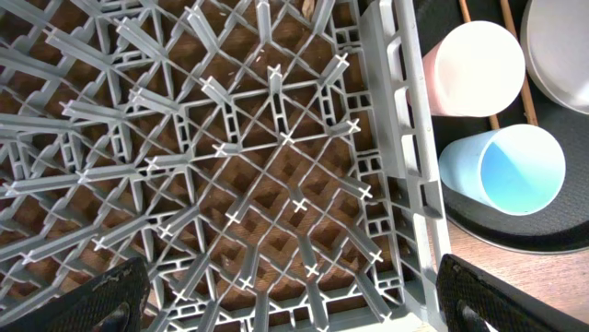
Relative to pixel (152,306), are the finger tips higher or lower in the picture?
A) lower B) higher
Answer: B)
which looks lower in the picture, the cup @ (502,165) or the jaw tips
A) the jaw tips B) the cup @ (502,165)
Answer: A)
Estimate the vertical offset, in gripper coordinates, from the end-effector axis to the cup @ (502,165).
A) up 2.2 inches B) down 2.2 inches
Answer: B)
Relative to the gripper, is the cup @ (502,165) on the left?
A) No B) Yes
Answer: A)
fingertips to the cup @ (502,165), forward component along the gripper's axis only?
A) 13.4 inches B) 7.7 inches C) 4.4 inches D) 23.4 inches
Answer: B)
